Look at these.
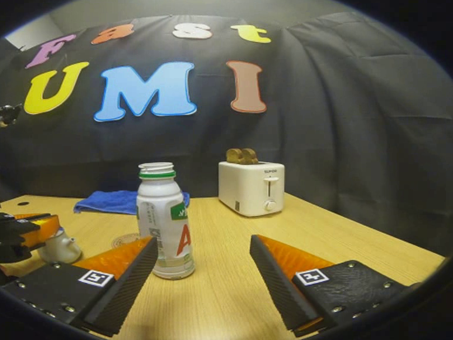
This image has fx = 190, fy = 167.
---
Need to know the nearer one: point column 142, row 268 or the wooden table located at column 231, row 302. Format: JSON {"result": "point column 142, row 268"}
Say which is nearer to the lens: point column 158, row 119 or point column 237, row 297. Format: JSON {"result": "point column 237, row 297"}
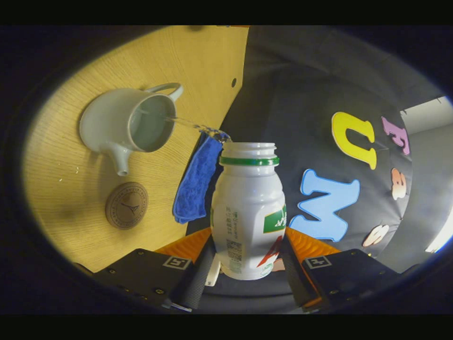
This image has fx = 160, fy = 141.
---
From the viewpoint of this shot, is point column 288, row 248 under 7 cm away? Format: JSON {"result": false}
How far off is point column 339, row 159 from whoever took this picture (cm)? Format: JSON {"result_cm": 48.1}
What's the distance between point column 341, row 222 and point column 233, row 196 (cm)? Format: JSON {"result_cm": 60.5}
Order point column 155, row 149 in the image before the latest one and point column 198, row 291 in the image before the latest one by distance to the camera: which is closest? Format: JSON {"result": "point column 198, row 291 in the image before the latest one"}
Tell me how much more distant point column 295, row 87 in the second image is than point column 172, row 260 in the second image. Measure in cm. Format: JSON {"result_cm": 50.6}
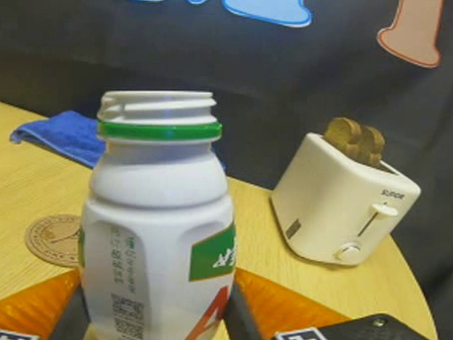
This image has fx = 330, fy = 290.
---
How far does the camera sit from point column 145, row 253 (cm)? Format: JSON {"result_cm": 9.1}
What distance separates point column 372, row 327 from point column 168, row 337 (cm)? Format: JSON {"result_cm": 7.3}
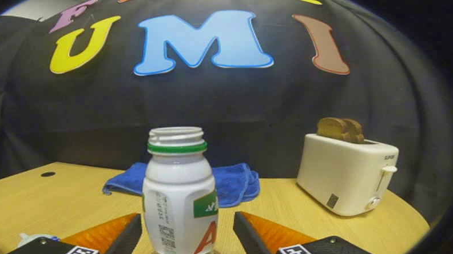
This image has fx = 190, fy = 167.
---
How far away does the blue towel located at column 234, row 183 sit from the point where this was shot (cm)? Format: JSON {"result_cm": 37.2}
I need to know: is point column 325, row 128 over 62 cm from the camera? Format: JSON {"result": false}
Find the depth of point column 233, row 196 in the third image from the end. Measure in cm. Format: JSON {"result_cm": 9.4}
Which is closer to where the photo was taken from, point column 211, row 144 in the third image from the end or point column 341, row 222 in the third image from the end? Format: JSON {"result": "point column 211, row 144 in the third image from the end"}
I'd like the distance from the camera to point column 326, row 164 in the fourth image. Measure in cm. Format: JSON {"result_cm": 30.7}
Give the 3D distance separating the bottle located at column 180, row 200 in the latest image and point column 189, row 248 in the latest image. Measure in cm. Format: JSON {"result_cm": 5.6}
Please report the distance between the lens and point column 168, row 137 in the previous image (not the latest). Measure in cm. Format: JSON {"result_cm": 9.0}
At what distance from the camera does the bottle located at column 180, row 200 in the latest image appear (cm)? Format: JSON {"result_cm": 11.2}
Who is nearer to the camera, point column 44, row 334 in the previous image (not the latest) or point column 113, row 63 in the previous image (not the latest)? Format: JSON {"result": "point column 44, row 334 in the previous image (not the latest)"}
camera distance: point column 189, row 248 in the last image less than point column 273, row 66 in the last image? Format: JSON {"result": true}
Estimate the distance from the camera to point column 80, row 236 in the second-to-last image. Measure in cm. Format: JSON {"result_cm": 10.2}
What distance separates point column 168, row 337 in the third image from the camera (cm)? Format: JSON {"result_cm": 10.5}
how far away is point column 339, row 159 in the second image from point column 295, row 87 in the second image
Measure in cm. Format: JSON {"result_cm": 41.8}
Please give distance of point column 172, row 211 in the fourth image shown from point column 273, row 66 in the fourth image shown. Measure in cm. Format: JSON {"result_cm": 45.6}
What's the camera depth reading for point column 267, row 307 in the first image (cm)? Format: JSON {"result_cm": 15.4}
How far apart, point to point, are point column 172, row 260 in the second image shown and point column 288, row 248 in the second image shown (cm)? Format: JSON {"result_cm": 8.0}
